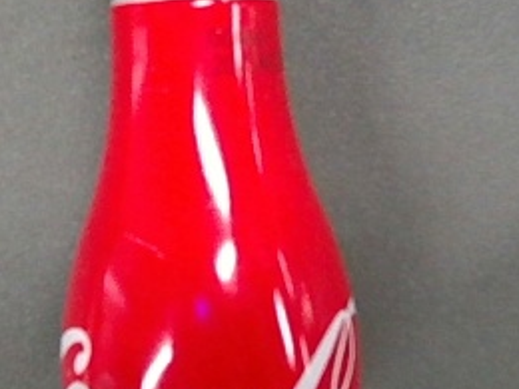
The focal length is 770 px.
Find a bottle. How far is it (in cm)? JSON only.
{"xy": [210, 356], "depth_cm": 11.0}
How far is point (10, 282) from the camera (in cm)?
15.2
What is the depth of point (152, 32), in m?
0.11
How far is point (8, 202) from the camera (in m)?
0.15
